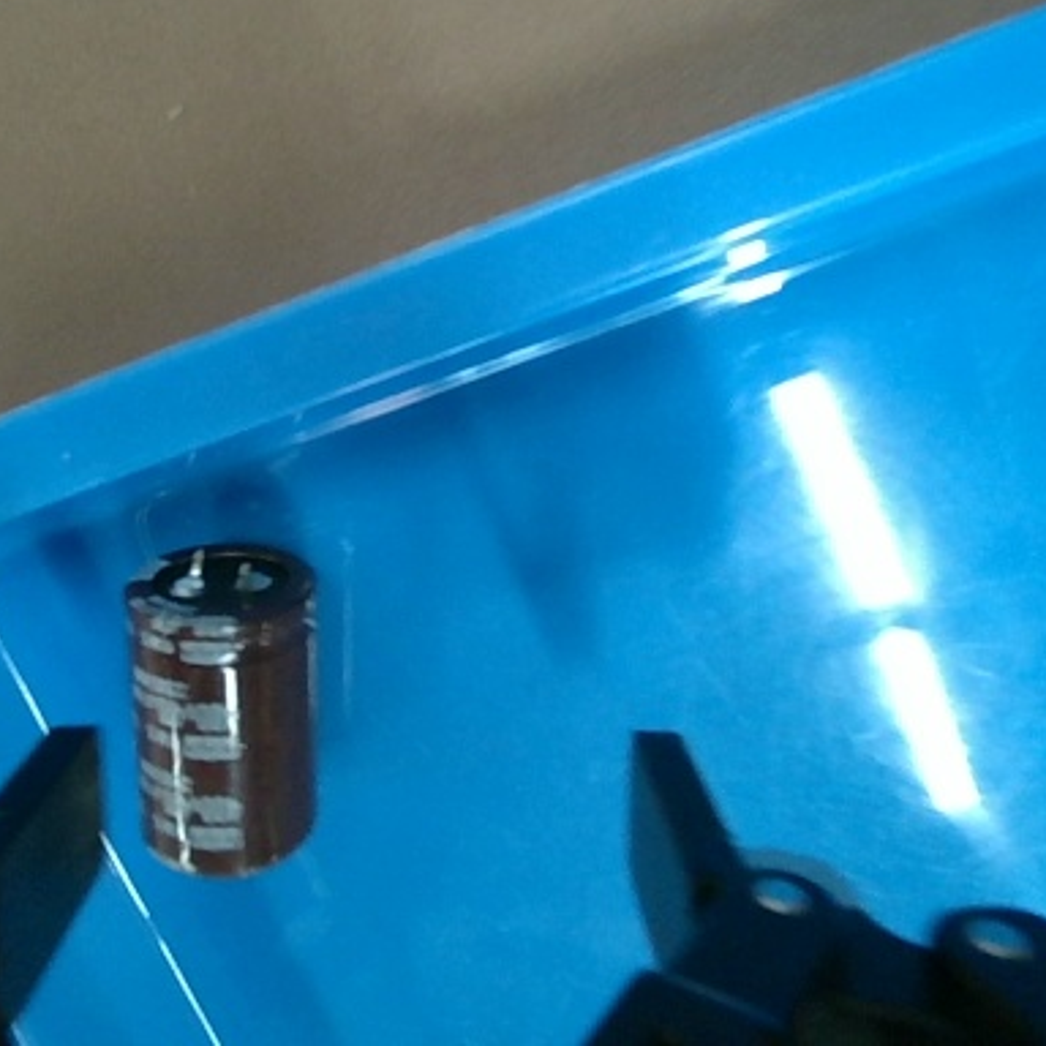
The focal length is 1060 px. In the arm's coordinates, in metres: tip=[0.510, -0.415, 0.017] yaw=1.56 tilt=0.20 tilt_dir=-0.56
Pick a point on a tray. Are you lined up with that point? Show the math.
Tray: at (859, 284)
Spot straight below the gripper: (384, 730)
Gap right in the picture ~ 0.073 m
Gap up in the picture ~ 0.078 m
Picture right, in the arm's axes = (cos(yaw), sin(yaw)) = (cos(1.56), sin(1.56)) = (0.011, 1.000)
Picture up, in the arm's axes = (-sin(yaw), cos(yaw)) = (-1.000, 0.011)
Move = gap right * picture right + gap up * picture up = 0.073 * (0.011, 1.000) + 0.078 * (-1.000, 0.011) = (-0.077, 0.074) m
New position = tip + move = (0.510, -0.415) + (-0.077, 0.074) = (0.433, -0.341) m
Length of the move = sqrt((-0.077)**2 + 0.074**2) = 0.107 m
Lined up (within 0.02 m)? 0.107 >= 0.02, so no
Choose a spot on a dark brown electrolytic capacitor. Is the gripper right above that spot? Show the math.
Dark brown electrolytic capacitor: at (219, 712)
Spot straight below the gripper: (384, 730)
Gap right in the picture ~ -0.017 m
Gap up in the picture ~ 0.024 m
Picture right, in the arm's axes = (cos(yaw), sin(yaw)) = (cos(1.56), sin(1.56)) = (0.011, 1.000)
Picture up, in the arm's axes = (-sin(yaw), cos(yaw)) = (-1.000, 0.011)
Move = gap right * picture right + gap up * picture up = -0.017 * (0.011, 1.000) + 0.024 * (-1.000, 0.011) = (-0.024, -0.017) m
New position = tip + move = (0.510, -0.415) + (-0.024, -0.017) = (0.486, -0.432) m
Length of the move = sqrt((-0.024)**2 + (-0.017)**2) = 0.029 m
Lined up (within 0.02 m)? 0.029 >= 0.02, so no
